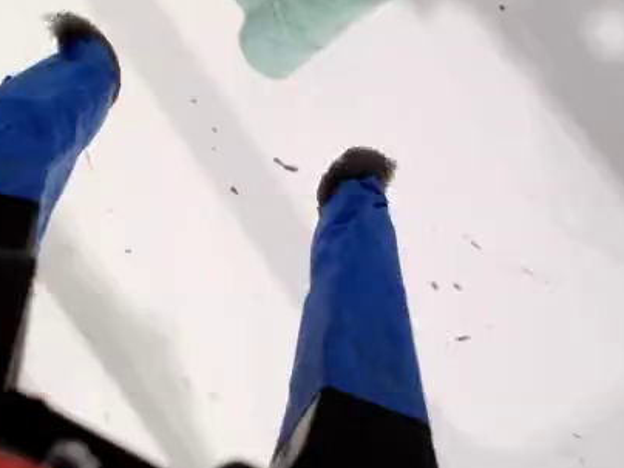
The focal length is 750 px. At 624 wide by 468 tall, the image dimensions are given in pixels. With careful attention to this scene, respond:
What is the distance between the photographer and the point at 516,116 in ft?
0.824

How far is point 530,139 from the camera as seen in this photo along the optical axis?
0.828 feet

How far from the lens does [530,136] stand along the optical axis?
0.826 ft

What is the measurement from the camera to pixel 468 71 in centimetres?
25.3

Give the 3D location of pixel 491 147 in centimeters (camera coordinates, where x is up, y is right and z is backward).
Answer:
(3.0, 6.2, -26.1)

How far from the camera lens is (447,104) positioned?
261 mm

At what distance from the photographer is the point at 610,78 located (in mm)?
231

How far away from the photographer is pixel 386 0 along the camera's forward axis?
25.5cm

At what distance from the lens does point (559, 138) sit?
247 millimetres

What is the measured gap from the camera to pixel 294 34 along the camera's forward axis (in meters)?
0.276

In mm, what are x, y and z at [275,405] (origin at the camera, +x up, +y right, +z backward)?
(-87, -18, -381)
